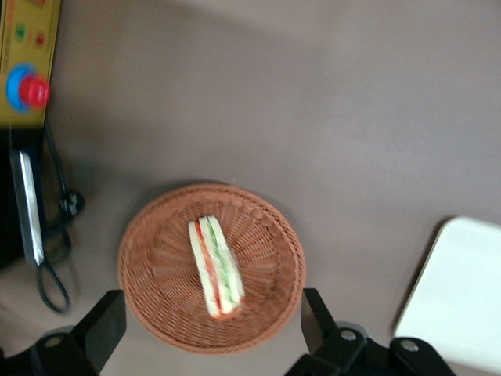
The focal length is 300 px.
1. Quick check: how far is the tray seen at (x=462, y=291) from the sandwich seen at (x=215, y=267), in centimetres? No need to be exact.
45 centimetres
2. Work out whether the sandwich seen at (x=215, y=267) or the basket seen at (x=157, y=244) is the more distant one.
The basket
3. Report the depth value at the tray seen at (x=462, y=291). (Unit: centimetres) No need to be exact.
55 centimetres
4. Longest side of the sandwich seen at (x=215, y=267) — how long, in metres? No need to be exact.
0.15 metres
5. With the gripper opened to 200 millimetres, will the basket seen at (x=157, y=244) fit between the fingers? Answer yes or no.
No
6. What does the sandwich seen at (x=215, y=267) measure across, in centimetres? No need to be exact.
6 centimetres
